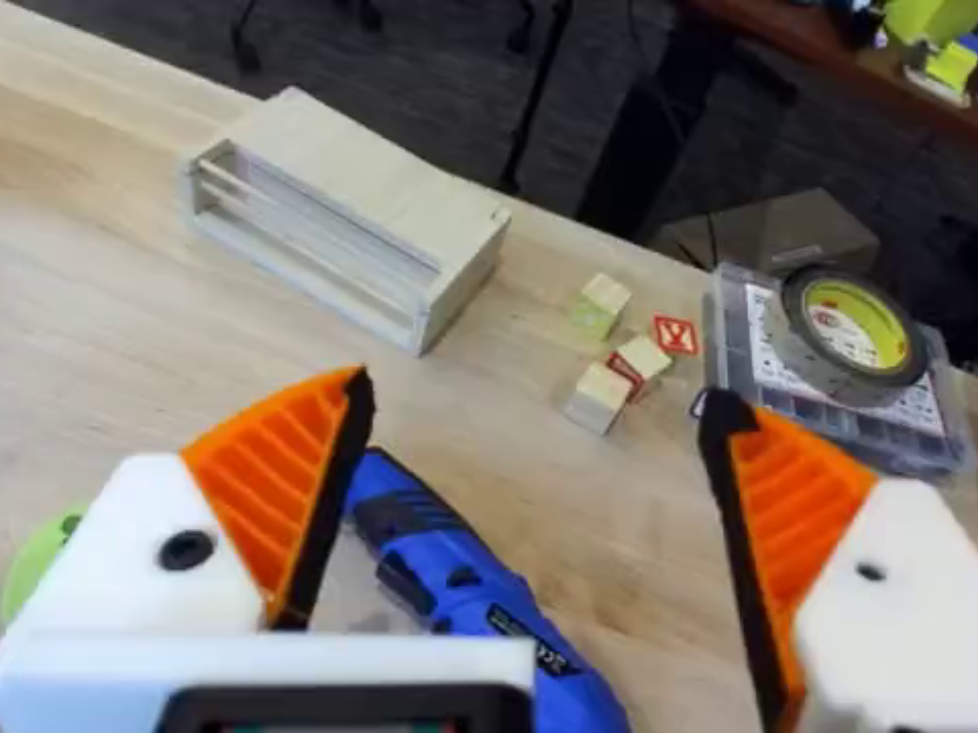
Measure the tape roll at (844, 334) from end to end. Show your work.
True span ≈ 10.8 cm
Edge pixels: (786, 278), (900, 392)
Span in pixels = √((900 − 786)² + (392 − 278)²) = 161 px
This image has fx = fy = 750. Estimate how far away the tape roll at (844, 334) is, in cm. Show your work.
Distance = focal length × true span / span in pixels = 750 × 10.8 / 161 = 50.3 cm
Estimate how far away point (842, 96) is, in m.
2.877
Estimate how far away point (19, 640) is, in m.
0.103
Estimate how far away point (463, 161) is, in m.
2.027
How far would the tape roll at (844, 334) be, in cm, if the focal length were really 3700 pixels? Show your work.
Distance = focal length × true span / span in pixels = 3700 × 10.8 / 161 = 248.2 cm
